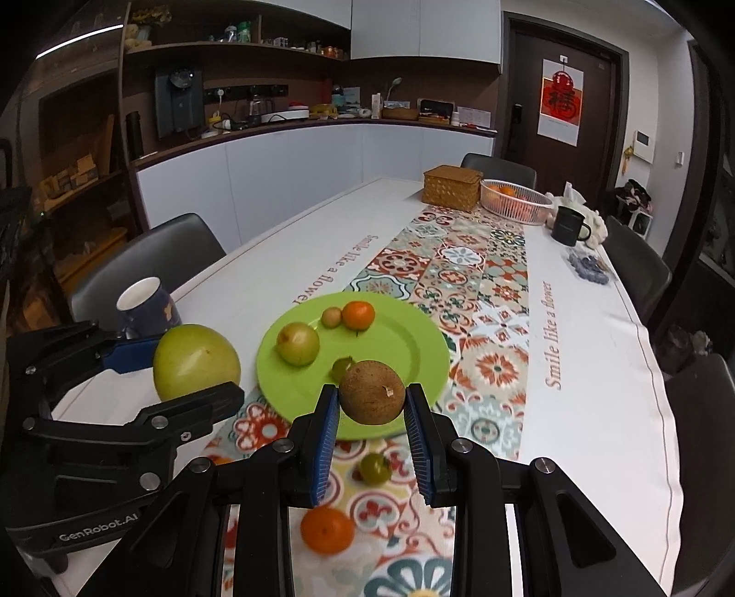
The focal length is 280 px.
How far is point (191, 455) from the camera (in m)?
0.222
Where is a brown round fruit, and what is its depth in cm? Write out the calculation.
Position in the image: (372, 395)
Opposite edges: (339, 392), (404, 392)
Span in the image = 404 − 339 = 65 px
Actual span ≈ 2.7 cm
Depth = focal length × actual span ÷ span in the image = 280 × 2.7 ÷ 65 = 11.6 cm
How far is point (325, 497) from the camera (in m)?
0.209
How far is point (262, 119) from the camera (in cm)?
108.8
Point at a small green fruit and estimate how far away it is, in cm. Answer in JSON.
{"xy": [374, 468], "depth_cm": 21.2}
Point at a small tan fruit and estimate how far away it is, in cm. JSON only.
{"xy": [331, 317], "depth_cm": 35.6}
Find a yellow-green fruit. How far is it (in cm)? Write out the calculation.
Position in the image: (298, 344)
Opposite edges: (288, 365), (307, 324)
Span in the image = √((307 − 288)² + (365 − 324)²) = 45 px
Actual span ≈ 5.0 cm
Depth = focal length × actual span ÷ span in the image = 280 × 5.0 ÷ 45 = 31.1 cm
